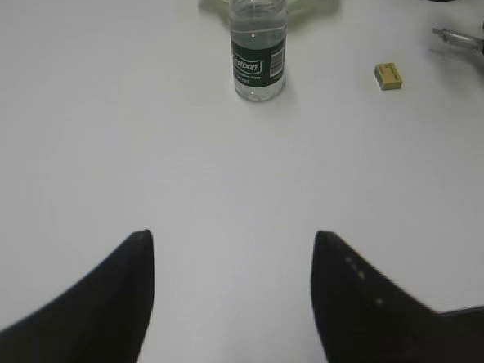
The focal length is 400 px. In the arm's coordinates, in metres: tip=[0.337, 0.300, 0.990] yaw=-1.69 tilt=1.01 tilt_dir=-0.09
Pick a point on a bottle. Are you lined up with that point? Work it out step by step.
Bottle: at (257, 2)
Where the gripper would land if lowered straight down: below the picture
Offset right in the picture ≈ 0.022 m
Offset up in the picture ≈ 0.294 m
Picture right, in the arm's axes = (cos(yaw), sin(yaw)) = (cos(-1.69), sin(-1.69)) = (-0.119, -0.993)
Picture up, in the arm's axes = (-sin(yaw), cos(yaw)) = (0.993, -0.119)
Move = offset right × picture right + offset up × picture up = 0.022 × (-0.119, -0.993) + 0.294 × (0.993, -0.119) = (0.289, -0.057) m
New position = tip + move = (0.337, 0.300) + (0.289, -0.057) = (0.626, 0.243) m
Distance to move = √(0.289² + (-0.057)²) = 0.295 m
Lined up (within 0.02 m)? 0.295 ≥ 0.02, so no
